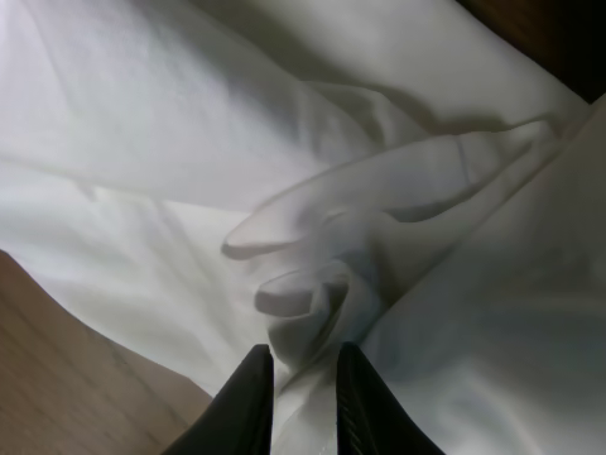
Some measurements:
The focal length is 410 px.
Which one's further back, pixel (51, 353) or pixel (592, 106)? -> Pixel (51, 353) is further away.
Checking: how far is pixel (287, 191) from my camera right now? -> Roughly 9.4 centimeters.
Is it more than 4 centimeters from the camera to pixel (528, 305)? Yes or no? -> Yes.
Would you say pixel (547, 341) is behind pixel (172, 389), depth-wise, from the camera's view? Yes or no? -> No.
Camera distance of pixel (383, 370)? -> 11.0 centimeters, roughly.
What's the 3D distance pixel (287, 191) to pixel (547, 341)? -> Roughly 7.9 centimeters in a straight line.
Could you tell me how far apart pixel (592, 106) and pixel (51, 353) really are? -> Somewhere around 20.5 centimeters.
